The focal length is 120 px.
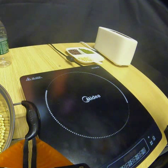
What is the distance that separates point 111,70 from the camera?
0.491m

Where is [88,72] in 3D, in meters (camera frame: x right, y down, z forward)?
(0.015, -0.035, 0.328)

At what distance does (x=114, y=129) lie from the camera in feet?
0.675

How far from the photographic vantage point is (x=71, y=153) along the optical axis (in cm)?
14.7

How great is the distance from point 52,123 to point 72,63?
32.5cm

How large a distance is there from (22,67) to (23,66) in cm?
1.2

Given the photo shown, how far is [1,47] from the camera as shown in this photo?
0.928 ft

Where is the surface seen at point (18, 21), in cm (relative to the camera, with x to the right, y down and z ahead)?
(-29.7, -39.7, 44.4)

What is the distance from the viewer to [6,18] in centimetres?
39.2

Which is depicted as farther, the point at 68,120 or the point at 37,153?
the point at 68,120

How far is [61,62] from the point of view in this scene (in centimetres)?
44.7

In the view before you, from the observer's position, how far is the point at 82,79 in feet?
0.970

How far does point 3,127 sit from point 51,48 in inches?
19.24

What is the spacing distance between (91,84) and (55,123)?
5.87 inches

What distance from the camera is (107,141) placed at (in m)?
0.183

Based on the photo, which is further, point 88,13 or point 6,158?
point 88,13

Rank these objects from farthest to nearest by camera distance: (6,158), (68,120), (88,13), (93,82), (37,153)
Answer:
(88,13), (93,82), (68,120), (37,153), (6,158)

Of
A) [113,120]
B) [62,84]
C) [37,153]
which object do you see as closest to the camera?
[37,153]

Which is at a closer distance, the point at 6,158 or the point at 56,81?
the point at 6,158

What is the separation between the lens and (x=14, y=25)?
448 mm

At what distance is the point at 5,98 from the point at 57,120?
0.350 feet

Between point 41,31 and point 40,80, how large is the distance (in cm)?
48.6

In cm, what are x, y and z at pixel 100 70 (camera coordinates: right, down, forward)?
(5.5, -4.7, 35.9)
